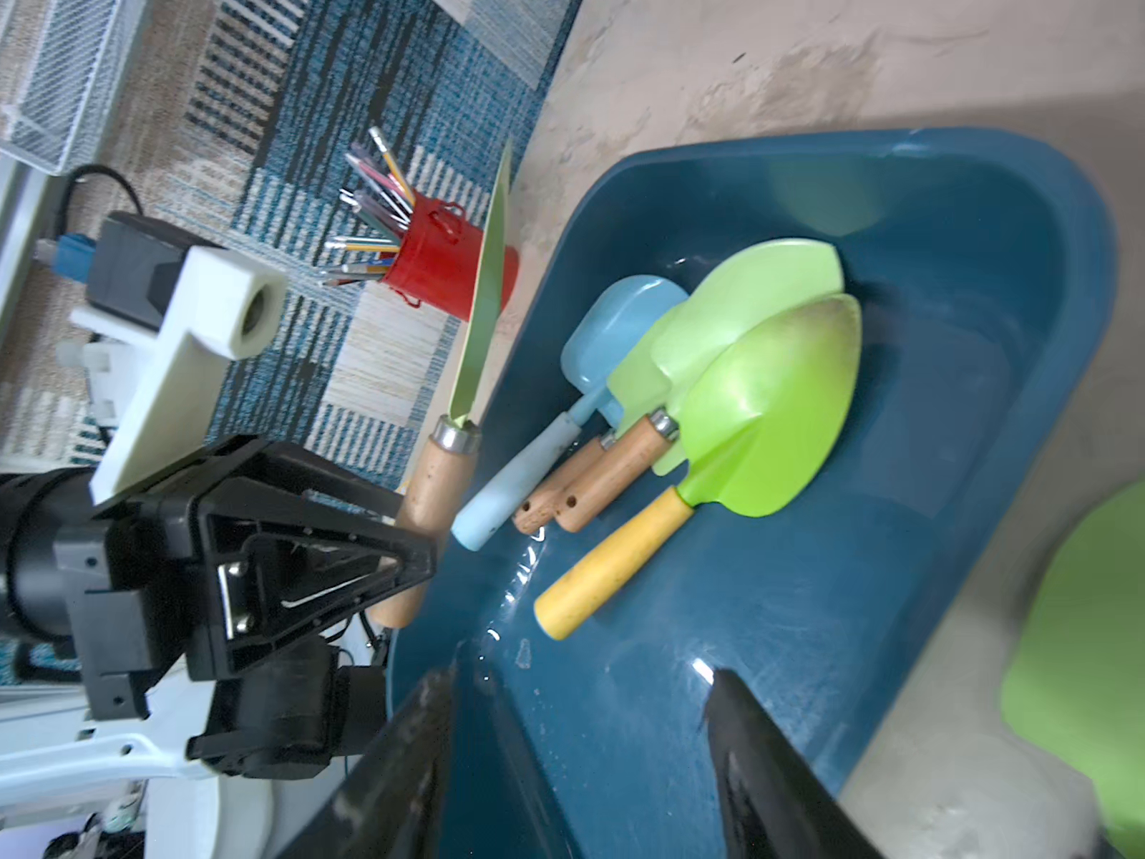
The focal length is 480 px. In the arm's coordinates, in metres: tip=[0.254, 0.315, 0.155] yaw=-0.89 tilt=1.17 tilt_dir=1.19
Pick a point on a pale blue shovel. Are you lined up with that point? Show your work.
Pale blue shovel: at (638, 299)
Going straight down, the gripper lands at: (873, 699)
Gap right in the image ≈ -0.071 m
Gap up in the image ≈ 0.202 m
Image right, in the arm's axes = (cos(yaw), sin(yaw)) = (cos(-0.89), sin(-0.89)) = (0.629, -0.777)
Image up, in the arm's axes = (-sin(yaw), cos(yaw)) = (0.777, 0.629)
Move = gap right × image right + gap up × image up = -0.071 × (0.629, -0.777) + 0.202 × (0.777, 0.629) = (0.112, 0.182) m
Target = tip + move = (0.254, 0.315) + (0.112, 0.182) = (0.366, 0.497) m
Distance to move = √(0.112² + 0.182²) = 0.214 m
Lined up (within 0.02 m)? 0.214 ≥ 0.02, so no
